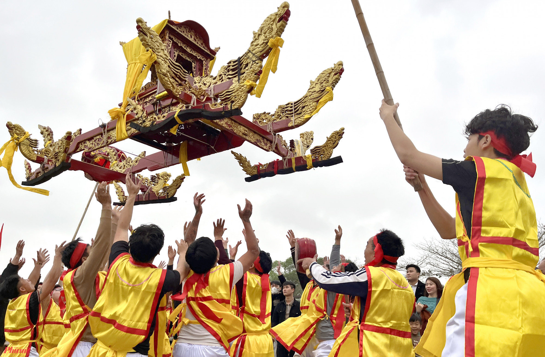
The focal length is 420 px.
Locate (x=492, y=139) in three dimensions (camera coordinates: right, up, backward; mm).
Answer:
(934, 167, -1792)

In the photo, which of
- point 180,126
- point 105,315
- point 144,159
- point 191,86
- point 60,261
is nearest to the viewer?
point 105,315

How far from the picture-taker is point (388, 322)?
9.84 feet

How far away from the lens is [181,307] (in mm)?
4059

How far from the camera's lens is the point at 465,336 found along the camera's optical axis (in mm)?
1524

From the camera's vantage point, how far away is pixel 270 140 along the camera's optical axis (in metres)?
5.43

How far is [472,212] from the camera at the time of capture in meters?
1.66

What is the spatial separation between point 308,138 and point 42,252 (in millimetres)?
3463

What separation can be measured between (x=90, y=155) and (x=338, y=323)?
12.9 feet

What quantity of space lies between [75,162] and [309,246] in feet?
11.4

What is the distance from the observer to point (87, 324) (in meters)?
2.98

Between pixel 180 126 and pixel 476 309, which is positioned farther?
pixel 180 126

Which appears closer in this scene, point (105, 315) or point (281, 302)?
point (105, 315)

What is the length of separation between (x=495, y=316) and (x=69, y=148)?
18.2 ft

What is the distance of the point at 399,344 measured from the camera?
298cm

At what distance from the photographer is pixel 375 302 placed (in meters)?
3.00

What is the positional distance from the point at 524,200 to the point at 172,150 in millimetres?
4804

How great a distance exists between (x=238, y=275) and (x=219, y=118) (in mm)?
1628

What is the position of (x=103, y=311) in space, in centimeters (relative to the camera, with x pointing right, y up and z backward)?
(-110, -87, -274)

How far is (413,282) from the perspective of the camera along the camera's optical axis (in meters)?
5.17

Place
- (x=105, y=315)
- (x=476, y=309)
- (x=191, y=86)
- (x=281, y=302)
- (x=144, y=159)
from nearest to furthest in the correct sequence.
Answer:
(x=476, y=309) < (x=105, y=315) < (x=191, y=86) < (x=144, y=159) < (x=281, y=302)

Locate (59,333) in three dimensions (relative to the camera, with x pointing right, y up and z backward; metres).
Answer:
(-2.11, -1.54, -4.20)

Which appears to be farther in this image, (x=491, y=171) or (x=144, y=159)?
(x=144, y=159)
